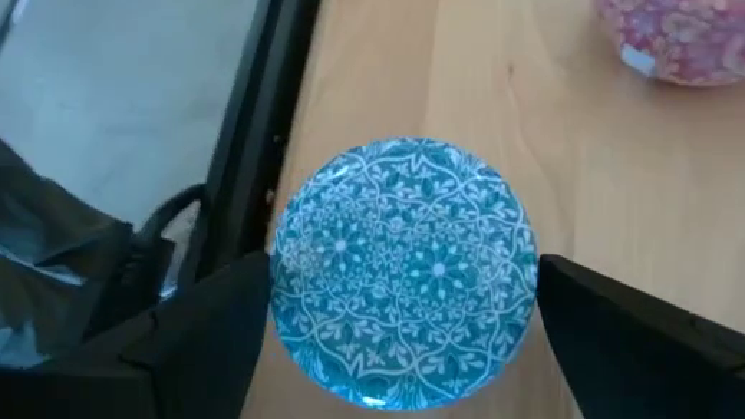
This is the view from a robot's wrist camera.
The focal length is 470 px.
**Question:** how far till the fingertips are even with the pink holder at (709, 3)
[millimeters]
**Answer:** Still 19 mm.

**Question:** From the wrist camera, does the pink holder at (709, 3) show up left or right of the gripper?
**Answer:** Right, that's it.

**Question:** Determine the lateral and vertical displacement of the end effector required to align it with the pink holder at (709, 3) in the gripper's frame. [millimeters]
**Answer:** Move 68 mm to the right and 60 mm up.

